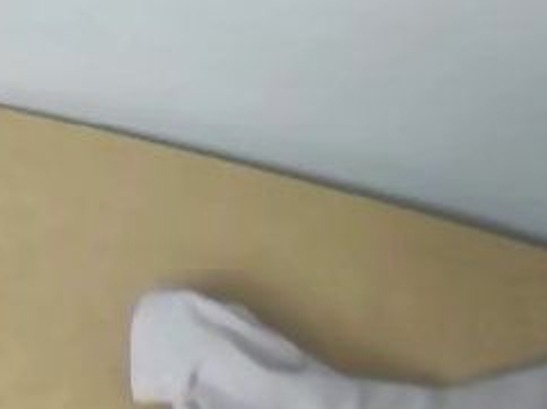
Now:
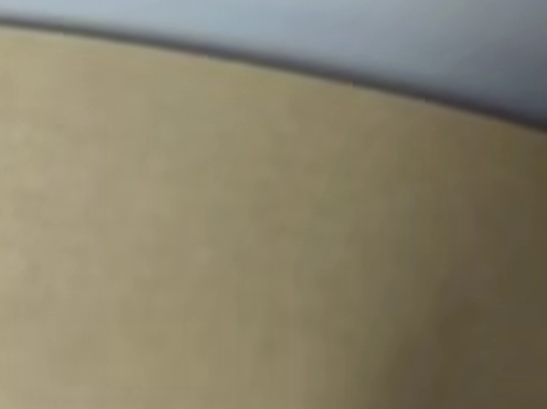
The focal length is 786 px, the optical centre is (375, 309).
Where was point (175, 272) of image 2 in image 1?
[135, 226]
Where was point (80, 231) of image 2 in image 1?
[96, 207]
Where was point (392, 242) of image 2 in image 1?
[226, 223]
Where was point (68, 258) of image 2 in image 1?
[91, 217]
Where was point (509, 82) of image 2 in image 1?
[291, 161]
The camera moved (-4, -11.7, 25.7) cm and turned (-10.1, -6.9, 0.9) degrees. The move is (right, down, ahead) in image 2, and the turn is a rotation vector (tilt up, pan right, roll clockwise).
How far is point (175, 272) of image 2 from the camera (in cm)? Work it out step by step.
Same point in image 1: (135, 226)
Lens distortion: too large to triangulate
Estimated depth ≈ 18.8 cm
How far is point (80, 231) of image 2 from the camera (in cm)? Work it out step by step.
Same point in image 1: (96, 207)
Lens distortion: too large to triangulate
Estimated depth ≈ 18.6 cm
